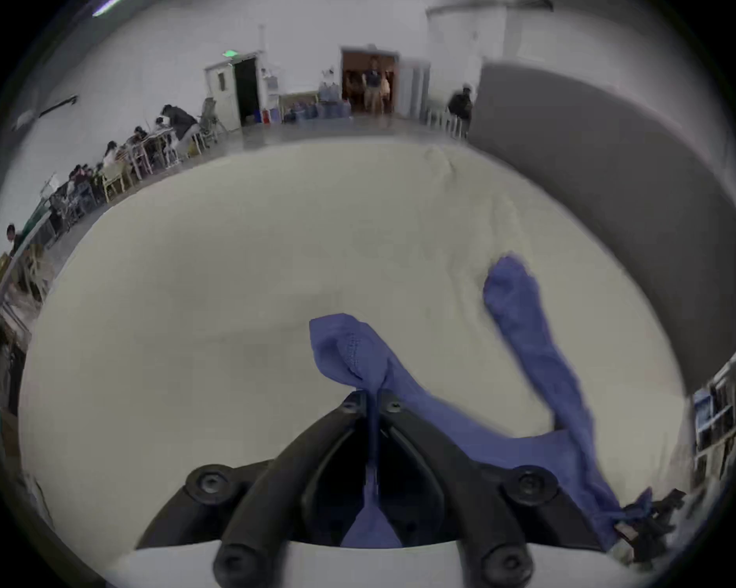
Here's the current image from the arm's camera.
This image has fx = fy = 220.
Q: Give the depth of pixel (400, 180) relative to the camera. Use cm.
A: 50.1 centimetres
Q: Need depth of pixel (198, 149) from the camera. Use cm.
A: 266.4 centimetres
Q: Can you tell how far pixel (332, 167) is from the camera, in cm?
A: 54.3 centimetres
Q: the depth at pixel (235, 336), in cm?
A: 22.4 centimetres
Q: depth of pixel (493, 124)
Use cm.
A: 70.7 centimetres
